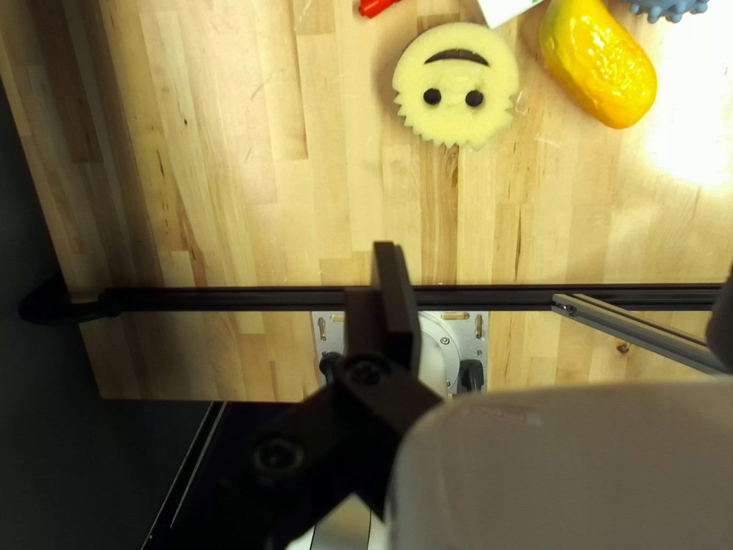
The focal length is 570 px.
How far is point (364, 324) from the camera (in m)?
0.123
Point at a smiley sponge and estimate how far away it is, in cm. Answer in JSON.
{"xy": [459, 83], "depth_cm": 47.0}
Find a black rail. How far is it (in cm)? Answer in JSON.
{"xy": [244, 298], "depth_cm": 61.4}
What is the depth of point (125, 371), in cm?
69.9
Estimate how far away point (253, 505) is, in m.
0.088
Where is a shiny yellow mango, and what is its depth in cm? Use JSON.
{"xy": [600, 61], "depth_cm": 43.6}
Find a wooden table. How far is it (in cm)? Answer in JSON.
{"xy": [222, 186], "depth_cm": 57.5}
